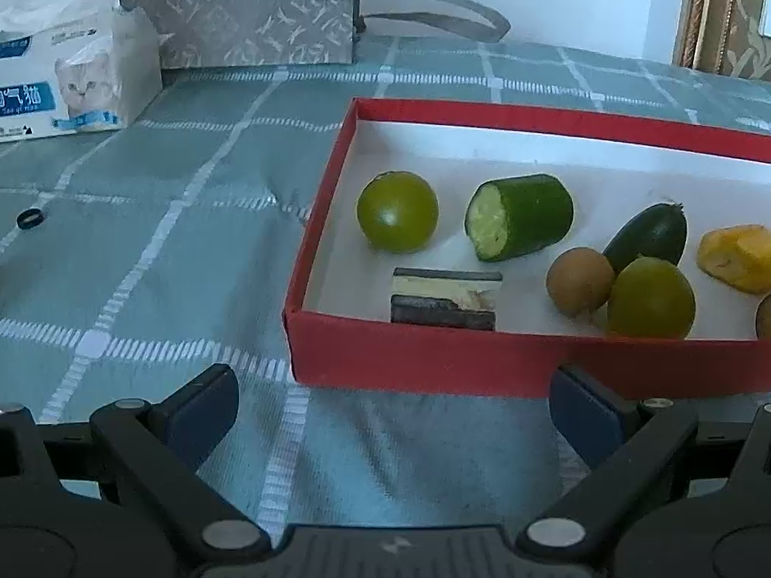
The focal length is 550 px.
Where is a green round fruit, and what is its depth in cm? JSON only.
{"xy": [398, 205], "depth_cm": 23.1}
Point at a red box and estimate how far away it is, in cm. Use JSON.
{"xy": [336, 352], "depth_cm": 17.1}
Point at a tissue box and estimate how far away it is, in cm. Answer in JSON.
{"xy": [81, 75], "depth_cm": 32.7}
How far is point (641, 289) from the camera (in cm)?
18.5
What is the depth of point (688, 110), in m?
0.440
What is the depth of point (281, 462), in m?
0.157
